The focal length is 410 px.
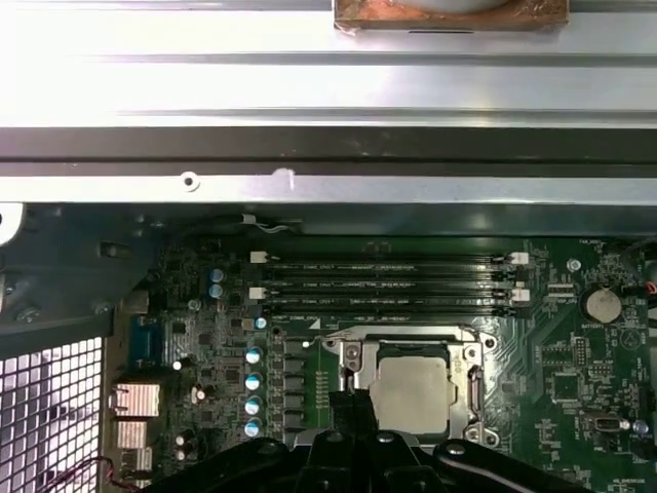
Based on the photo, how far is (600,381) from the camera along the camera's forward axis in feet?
0.781

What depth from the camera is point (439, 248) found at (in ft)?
0.798

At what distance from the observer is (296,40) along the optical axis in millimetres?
279

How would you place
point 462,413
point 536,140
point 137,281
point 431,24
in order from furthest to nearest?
point 431,24 → point 462,413 → point 137,281 → point 536,140

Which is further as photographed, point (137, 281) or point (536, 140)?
point (137, 281)

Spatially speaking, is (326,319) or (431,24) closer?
(326,319)

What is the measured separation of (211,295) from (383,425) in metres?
0.123

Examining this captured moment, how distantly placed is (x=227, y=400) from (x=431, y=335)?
12.6 centimetres

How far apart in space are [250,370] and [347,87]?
19.4 cm

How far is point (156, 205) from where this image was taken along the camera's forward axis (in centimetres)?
10.5

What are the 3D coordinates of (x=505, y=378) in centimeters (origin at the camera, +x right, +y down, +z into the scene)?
(10.6, 7.5, 23.9)

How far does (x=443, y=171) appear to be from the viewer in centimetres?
9.7

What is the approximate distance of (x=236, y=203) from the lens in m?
0.100

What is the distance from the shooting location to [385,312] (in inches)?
9.47

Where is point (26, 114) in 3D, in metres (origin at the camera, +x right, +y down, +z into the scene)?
(-0.207, -0.094, 0.277)

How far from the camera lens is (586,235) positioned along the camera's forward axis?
0.783 feet

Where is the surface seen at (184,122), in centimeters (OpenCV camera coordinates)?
(-9.7, -8.7, 27.7)

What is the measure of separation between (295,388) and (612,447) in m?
0.188

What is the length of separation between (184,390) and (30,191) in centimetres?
17.2

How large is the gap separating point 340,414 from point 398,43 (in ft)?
0.809

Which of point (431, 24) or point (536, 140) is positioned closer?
point (536, 140)

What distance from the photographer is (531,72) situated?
0.276 metres

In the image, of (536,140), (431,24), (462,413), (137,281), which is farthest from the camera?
(431,24)
